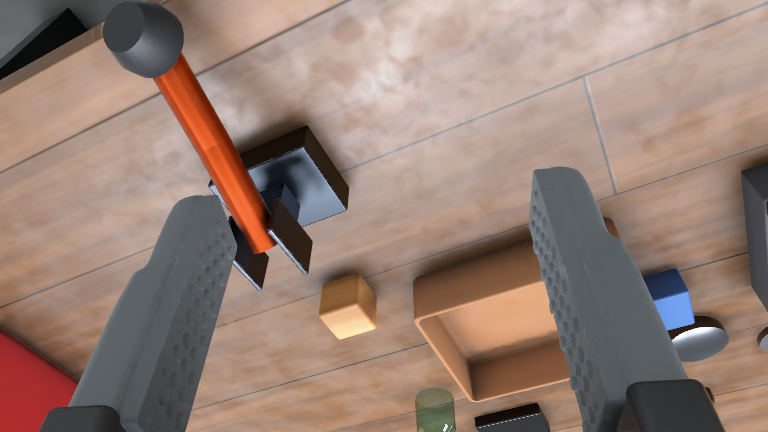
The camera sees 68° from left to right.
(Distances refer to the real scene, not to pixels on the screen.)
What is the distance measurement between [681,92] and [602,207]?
13.2cm

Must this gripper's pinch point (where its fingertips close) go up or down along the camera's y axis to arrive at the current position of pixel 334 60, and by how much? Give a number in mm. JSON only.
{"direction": "up", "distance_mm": 125}

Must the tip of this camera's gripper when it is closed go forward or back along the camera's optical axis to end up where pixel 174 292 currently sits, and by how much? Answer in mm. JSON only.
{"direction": "back", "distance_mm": 25}

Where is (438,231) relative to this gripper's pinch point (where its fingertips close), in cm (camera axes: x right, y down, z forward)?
(5.8, 1.8, 45.8)

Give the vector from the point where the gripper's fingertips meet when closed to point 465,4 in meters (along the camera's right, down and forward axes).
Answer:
(0.064, -0.160, 0.304)

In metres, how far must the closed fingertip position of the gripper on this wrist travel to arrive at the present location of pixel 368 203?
0.434

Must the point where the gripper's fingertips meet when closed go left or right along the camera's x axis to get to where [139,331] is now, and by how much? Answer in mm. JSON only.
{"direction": "left", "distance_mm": 40}

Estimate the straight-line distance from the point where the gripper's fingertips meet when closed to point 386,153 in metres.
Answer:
0.399

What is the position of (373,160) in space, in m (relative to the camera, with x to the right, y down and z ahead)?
(-0.010, -0.052, 0.530)

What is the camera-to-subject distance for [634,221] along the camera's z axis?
57.8 cm

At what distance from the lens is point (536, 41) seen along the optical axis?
45.4 centimetres

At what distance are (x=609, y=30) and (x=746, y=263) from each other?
1.108ft

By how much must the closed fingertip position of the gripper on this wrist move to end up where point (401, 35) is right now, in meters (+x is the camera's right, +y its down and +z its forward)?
(0.016, -0.141, 0.321)

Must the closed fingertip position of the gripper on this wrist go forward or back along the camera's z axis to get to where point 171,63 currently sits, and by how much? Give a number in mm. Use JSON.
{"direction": "forward", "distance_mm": 276}

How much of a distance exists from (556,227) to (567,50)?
0.393 m

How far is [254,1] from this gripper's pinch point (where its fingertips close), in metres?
0.357

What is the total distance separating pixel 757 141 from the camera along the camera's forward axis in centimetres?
51.4

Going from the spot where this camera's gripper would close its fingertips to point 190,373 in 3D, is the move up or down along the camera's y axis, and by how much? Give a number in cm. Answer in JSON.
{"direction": "down", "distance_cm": 3.1}

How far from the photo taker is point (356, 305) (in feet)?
1.949

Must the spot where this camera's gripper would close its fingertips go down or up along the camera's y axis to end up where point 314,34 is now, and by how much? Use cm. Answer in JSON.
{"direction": "up", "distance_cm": 14.2}
